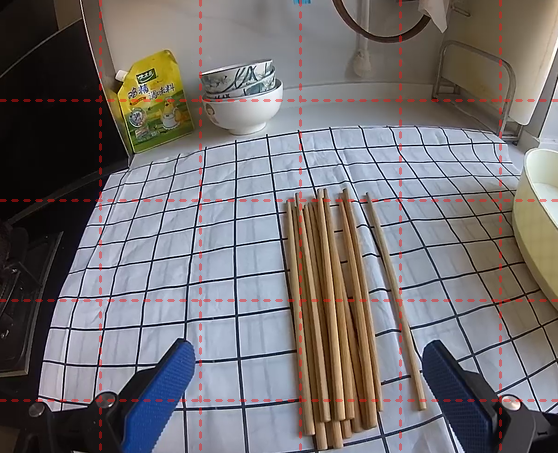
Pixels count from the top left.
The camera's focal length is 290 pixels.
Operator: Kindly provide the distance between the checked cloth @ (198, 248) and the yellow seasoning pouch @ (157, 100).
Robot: about 13.4 inches
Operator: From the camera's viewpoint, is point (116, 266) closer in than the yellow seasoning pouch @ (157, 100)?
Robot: yep
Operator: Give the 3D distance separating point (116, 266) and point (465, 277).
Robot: about 14.4 inches
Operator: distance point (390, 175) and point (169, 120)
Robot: about 15.4 inches
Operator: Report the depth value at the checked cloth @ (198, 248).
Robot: about 11.3 inches
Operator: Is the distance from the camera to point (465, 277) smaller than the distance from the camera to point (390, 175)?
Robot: yep
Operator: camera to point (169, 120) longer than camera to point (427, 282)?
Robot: yep
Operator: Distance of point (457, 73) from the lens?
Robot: about 17.9 inches
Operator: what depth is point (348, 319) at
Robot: about 8.2 inches
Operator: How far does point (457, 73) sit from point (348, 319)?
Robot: about 22.8 inches
